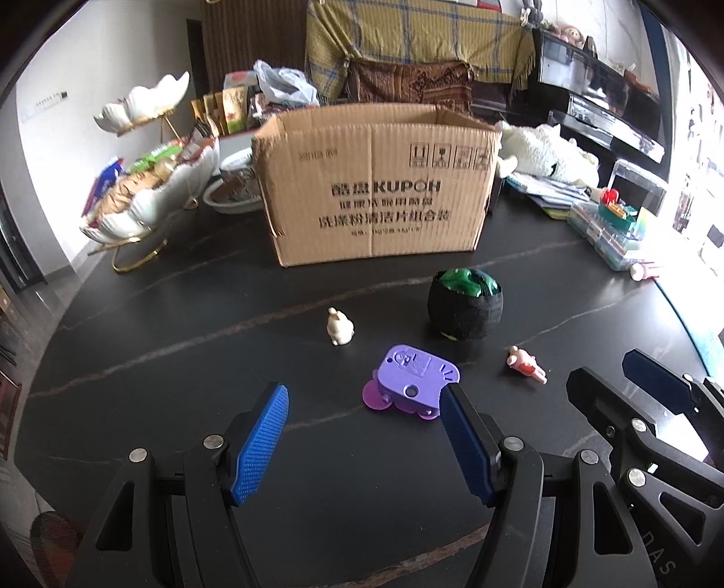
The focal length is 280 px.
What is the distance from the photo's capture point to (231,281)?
29.7cm

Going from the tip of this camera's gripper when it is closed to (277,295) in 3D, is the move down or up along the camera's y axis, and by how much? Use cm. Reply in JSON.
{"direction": "up", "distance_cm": 5.5}

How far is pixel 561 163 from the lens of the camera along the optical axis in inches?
15.16

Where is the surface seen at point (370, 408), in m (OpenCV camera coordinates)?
(0.006, 0.069, 0.199)

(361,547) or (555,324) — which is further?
(555,324)

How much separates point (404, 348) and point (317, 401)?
7.7cm

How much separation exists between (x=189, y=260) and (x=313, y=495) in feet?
1.106

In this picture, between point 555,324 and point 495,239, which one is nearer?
point 555,324

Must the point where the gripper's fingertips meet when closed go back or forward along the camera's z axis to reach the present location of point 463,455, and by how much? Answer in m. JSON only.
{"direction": "back", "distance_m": 0.047}

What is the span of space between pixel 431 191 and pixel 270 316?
0.199 meters

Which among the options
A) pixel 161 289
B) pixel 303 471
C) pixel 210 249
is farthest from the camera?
pixel 210 249

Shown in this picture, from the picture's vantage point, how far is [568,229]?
14.28 inches

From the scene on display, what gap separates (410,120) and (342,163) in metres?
0.171

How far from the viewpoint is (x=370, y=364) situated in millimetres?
224

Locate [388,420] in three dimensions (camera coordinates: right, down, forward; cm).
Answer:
(1.9, 7.7, 19.2)

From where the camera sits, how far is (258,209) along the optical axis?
40.7cm

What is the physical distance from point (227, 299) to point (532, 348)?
1.026ft

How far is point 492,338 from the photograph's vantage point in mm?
234

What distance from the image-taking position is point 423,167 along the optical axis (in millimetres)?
227

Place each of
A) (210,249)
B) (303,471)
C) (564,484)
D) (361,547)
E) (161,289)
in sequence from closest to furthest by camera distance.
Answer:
1. (564,484)
2. (361,547)
3. (303,471)
4. (161,289)
5. (210,249)

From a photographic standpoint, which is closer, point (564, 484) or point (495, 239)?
point (564, 484)

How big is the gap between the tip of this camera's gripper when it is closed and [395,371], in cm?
6.3

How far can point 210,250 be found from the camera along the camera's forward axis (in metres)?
0.344

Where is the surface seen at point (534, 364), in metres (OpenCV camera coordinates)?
(0.142, 0.041, 0.196)

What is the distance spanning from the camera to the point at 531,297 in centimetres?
26.5

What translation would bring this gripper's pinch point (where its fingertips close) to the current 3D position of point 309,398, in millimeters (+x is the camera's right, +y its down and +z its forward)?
(-40, 30, 75)

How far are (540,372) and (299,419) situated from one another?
0.199 meters
